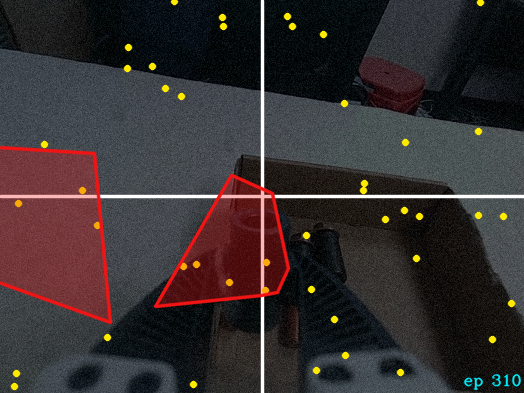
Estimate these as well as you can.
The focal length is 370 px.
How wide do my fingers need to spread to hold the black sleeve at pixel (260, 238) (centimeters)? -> Around 2.4 centimetres, I'd say.
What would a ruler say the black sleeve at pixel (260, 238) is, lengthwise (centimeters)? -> It measures roughly 4.1 centimetres.
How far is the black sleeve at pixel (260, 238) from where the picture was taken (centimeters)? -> 11.2 centimetres or so.
